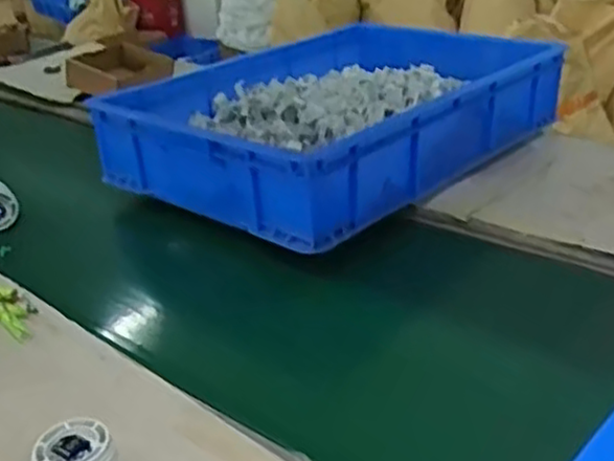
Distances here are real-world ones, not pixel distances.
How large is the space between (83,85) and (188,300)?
47.2cm

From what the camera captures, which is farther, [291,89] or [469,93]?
[291,89]

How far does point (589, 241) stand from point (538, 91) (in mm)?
349

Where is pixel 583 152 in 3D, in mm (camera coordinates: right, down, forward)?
(387, -109, 1100)

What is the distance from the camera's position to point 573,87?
2.727 m

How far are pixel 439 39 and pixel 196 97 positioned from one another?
1.570 feet

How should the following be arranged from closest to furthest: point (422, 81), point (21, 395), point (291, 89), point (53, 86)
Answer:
point (21, 395) < point (422, 81) < point (291, 89) < point (53, 86)

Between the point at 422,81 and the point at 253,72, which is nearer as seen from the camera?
the point at 422,81

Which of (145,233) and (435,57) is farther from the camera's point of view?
(435,57)

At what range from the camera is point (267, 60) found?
126.2 cm

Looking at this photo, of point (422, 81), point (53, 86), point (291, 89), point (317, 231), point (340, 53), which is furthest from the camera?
point (53, 86)

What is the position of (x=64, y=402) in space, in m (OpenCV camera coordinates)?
(-0.206, 0.146, 0.660)

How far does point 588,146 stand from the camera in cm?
112.1

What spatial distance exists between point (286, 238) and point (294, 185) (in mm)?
78

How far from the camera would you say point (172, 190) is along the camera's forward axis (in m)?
0.987

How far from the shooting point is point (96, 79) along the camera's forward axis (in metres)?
1.345

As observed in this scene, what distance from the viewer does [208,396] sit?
124.1cm

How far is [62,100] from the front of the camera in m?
1.532

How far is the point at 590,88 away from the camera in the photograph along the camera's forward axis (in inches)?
109.47

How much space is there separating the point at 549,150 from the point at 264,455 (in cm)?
70.0

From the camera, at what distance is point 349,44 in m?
1.351

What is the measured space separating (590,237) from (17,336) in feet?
2.019

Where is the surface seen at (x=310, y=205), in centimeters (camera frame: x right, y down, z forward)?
(0.3, -2.6, 81.5)
